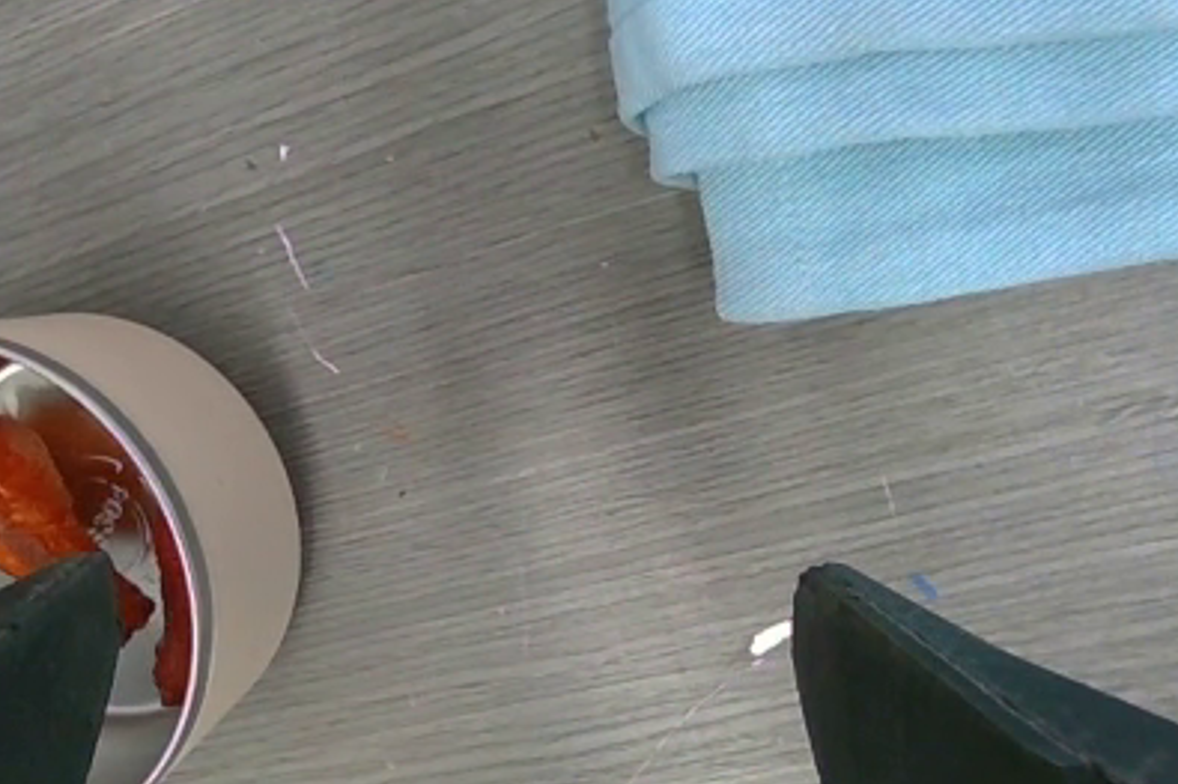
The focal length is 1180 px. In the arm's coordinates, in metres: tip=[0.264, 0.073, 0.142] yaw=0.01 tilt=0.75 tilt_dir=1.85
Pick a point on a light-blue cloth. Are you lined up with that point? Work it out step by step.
Light-blue cloth: at (991, 1)
Spot straight below the gripper: (594, 438)
Error right in the picture ≈ 0.074 m
Error up in the picture ≈ 0.085 m
Picture right, in the arm's axes = (cos(yaw), sin(yaw)) = (cos(0.01), sin(0.01)) = (1.000, 0.010)
Picture up, in the arm's axes = (-sin(yaw), cos(yaw)) = (-0.010, 1.000)
Move = error right × picture right + error up × picture up = 0.074 × (1.000, 0.010) + 0.085 × (-0.010, 1.000) = (0.073, 0.086) m
Target = tip + move = (0.264, 0.073) + (0.073, 0.086) = (0.337, 0.159) m
Distance to move = √(0.073² + 0.086²) = 0.113 m
Lined up (within 0.02 m)? 0.113 ≥ 0.02, so no
